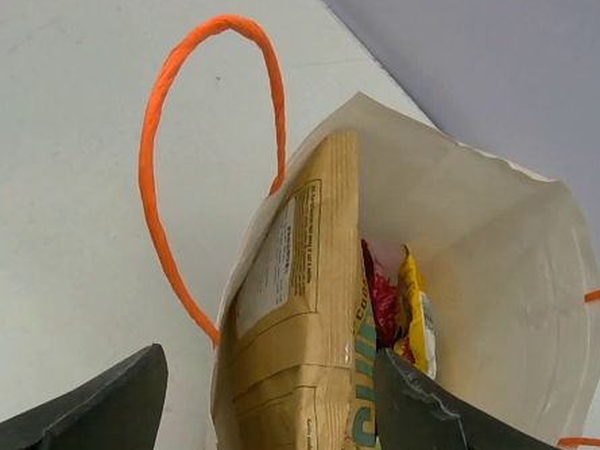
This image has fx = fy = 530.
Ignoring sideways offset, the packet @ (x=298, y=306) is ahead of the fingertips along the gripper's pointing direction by 8.0 cm.
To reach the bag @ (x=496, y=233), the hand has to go right.
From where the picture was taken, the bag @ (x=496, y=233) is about 30.8 cm away.
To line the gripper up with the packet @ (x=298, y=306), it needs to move 0.9 cm right.
